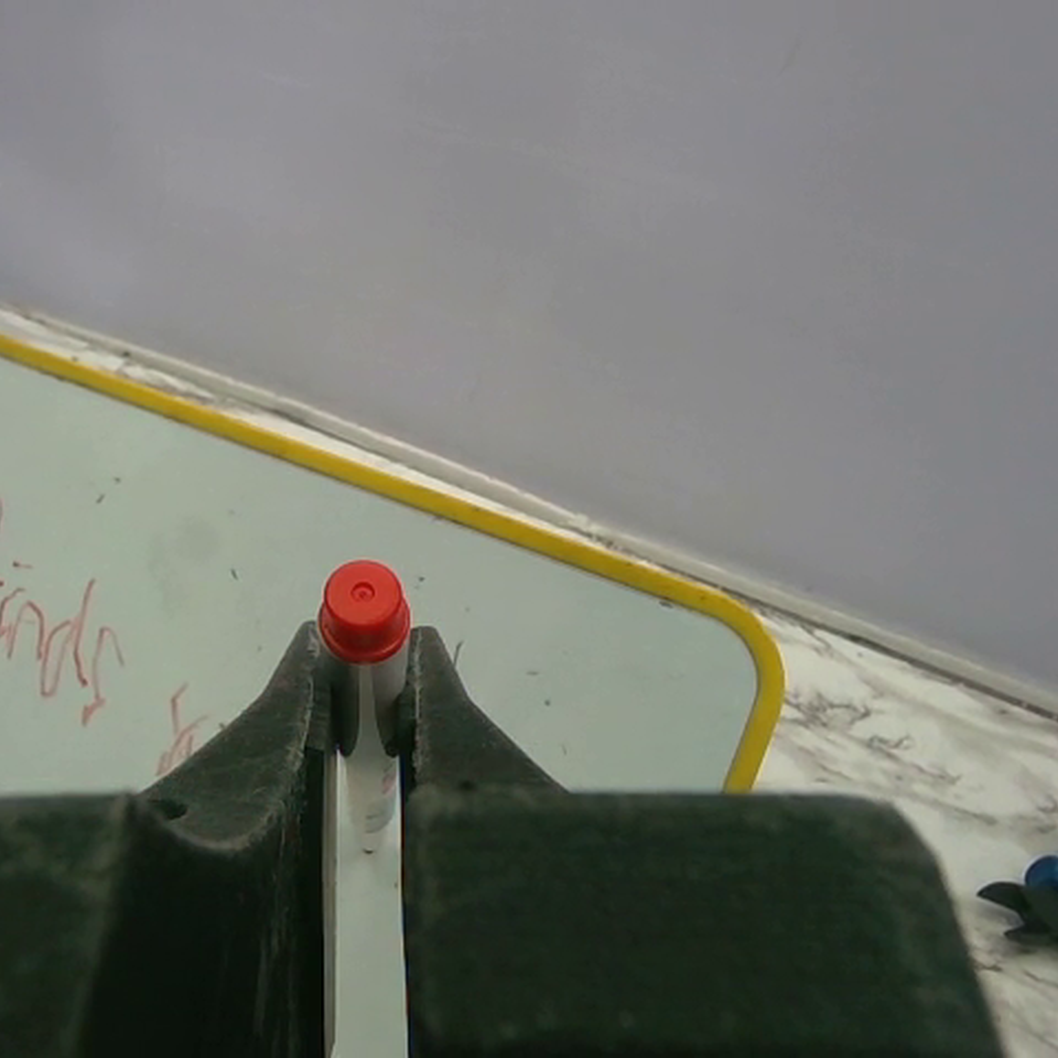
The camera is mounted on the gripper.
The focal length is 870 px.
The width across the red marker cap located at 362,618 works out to 1 cm.
